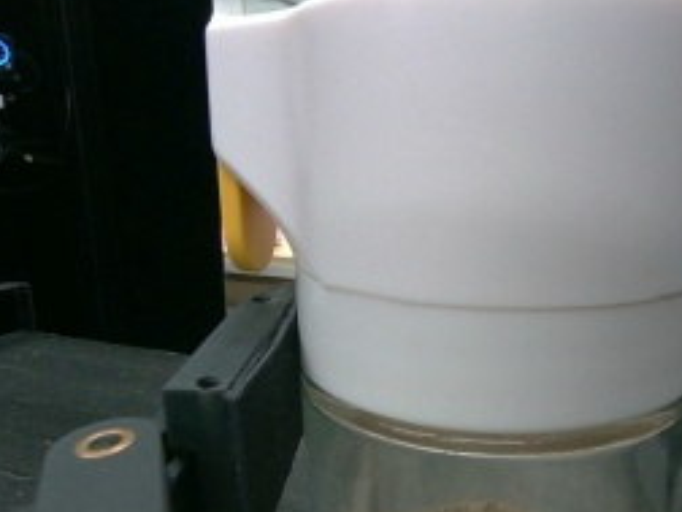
**Question:** Tell me the distance from the viewpoint to the spot at pixel <147, 150>. Roughly is fine. Use a full sentence.
**Answer:** The z-distance from the camera to the spot at pixel <147, 150> is 1.3 m.

**Question:** What is the depth value of the spot at pixel <87, 315>? Roughly is fine. Use a full sentence.
**Answer:** The range from the camera to the spot at pixel <87, 315> is 1.4 m.

**Question:** I need to know: is the spot at pixel <607, 323> nearer the camera than the spot at pixel <79, 247> is? Yes or no?
**Answer:** yes

**Question:** Based on this photo, what's the distance between the spot at pixel <74, 310> and the spot at pixel <147, 150>? Roughly is fine. Use a full sentence.
**Answer:** The direct distance between the spot at pixel <74, 310> and the spot at pixel <147, 150> works out to 0.4 m.

**Question:** Please tell me the depth of the spot at pixel <74, 310> as seen from the camera. Roughly is fine. Use a full sentence.
**Answer:** The distance from the camera to the spot at pixel <74, 310> is 1.4 m.

